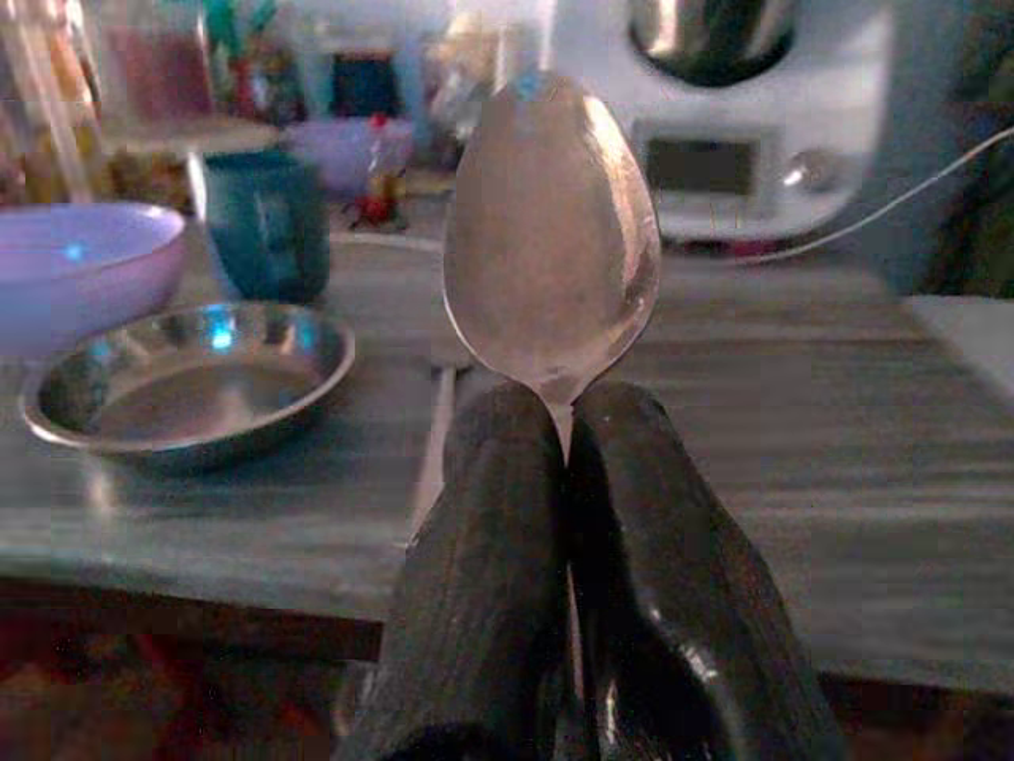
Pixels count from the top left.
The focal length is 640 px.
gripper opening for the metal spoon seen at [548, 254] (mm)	45
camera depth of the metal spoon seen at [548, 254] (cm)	12.1
